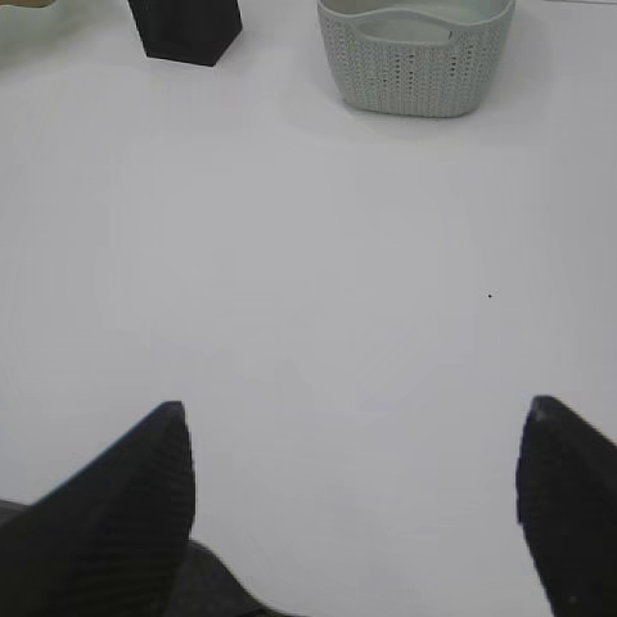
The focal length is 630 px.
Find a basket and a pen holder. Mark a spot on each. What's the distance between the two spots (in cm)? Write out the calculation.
Basket: pixel (415, 52), depth ≈ 46.8 cm
Pen holder: pixel (185, 25), depth ≈ 56.5 cm
Offset in the image plane ≈ 20.5 cm
Depth offset = 56.5 - 46.8 = 9.7 cm
Total distance = sqrt(offset in the image plane^2 + depth offset^2) = sqrt(20.5^2 + 9.7^2) = 22.7 cm
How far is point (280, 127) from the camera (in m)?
0.52
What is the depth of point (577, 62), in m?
0.56
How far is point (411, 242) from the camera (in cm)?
43.7
